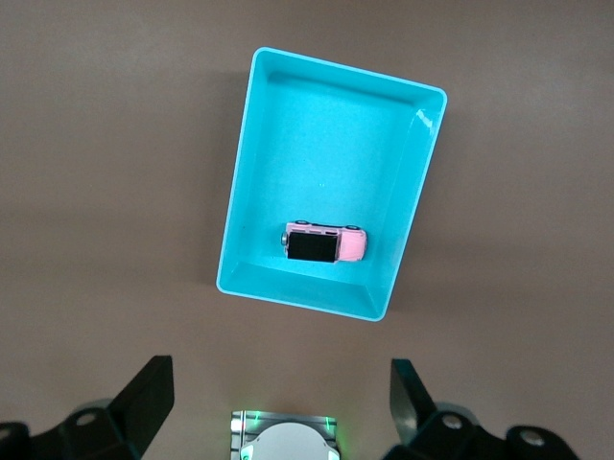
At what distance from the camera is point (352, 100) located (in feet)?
1.78

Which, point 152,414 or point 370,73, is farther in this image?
point 370,73

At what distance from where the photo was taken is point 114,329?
0.64 metres

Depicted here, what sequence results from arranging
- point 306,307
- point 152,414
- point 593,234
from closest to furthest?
point 152,414, point 306,307, point 593,234

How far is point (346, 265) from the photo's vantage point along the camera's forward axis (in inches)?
23.59

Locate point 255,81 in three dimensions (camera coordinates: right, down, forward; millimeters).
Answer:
(-68, -188, 466)

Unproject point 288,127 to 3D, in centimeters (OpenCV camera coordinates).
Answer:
(-3.1, -15.3, 54.9)

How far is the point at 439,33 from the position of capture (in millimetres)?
522

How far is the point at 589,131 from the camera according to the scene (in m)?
0.56

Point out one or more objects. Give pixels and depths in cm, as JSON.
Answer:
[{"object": "cyan bin", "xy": [246, 183], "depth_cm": 53.4}, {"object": "pink jeep toy", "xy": [326, 243], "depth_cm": 53.8}]

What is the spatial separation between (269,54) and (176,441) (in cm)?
69.1

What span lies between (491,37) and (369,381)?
58.4 cm

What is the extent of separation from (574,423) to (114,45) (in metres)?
1.01

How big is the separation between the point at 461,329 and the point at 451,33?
469 mm

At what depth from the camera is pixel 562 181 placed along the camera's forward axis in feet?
1.89

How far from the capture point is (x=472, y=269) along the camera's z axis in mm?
611

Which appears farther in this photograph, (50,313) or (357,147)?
(50,313)

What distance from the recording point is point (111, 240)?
595mm
